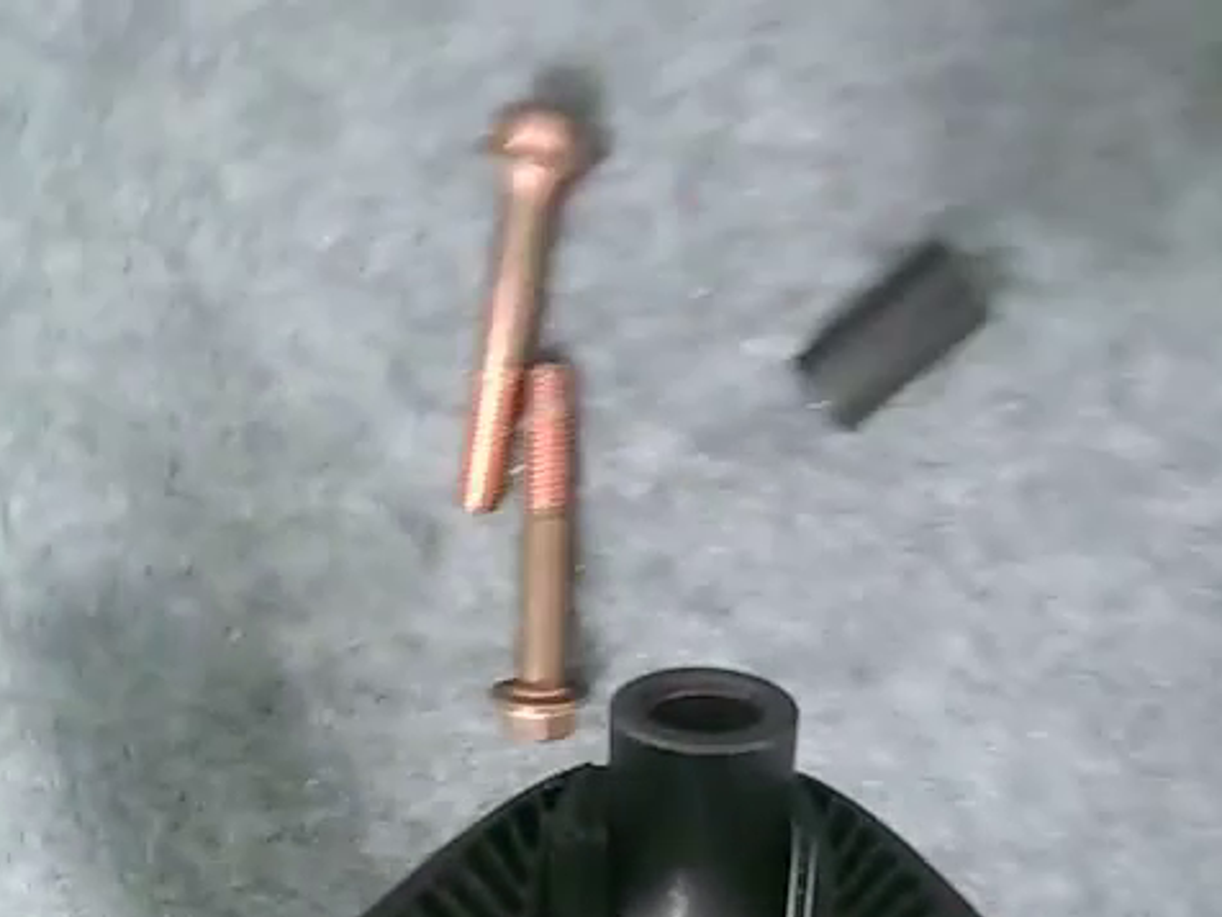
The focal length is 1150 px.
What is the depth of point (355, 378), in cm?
23.1
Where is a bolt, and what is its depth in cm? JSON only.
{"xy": [537, 699], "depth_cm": 23.3}
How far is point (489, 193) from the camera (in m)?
0.218
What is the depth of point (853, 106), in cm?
20.7
